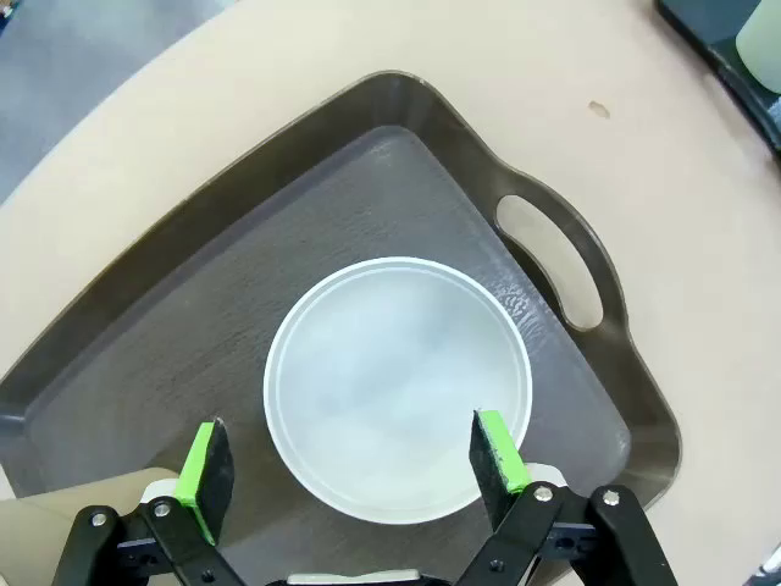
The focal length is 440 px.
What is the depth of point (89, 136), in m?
0.276
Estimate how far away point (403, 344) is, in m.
0.227
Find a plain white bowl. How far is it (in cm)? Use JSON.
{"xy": [398, 386], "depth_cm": 22.5}
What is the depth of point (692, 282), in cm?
23.2
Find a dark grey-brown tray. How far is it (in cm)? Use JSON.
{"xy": [148, 368], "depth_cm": 24.6}
